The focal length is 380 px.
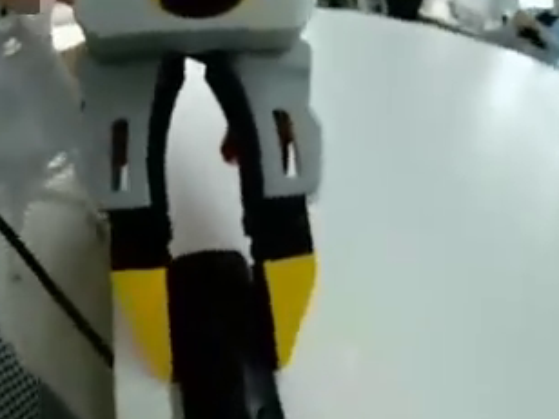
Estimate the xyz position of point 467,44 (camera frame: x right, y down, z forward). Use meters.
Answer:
(0.415, -0.381, 0.728)

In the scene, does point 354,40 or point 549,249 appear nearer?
point 549,249

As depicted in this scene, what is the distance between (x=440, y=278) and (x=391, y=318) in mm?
46

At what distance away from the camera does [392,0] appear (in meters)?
2.118

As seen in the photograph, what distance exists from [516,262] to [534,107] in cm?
41.2

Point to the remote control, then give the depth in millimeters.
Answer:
[215,409], 121 millimeters

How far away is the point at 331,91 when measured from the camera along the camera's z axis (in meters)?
0.373

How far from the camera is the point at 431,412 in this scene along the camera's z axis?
145mm

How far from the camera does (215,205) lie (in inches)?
8.91

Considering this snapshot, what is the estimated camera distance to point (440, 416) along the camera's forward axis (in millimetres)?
144

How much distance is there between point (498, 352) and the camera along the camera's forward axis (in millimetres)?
172

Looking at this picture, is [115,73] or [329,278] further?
[329,278]

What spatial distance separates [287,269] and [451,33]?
0.873 m

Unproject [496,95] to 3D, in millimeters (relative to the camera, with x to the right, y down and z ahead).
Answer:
(315, -179, 483)

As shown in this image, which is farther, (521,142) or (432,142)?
(521,142)

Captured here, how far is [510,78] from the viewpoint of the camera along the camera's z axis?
590 mm

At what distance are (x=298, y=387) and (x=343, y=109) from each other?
0.263 metres

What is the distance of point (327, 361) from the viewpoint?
16.0 cm
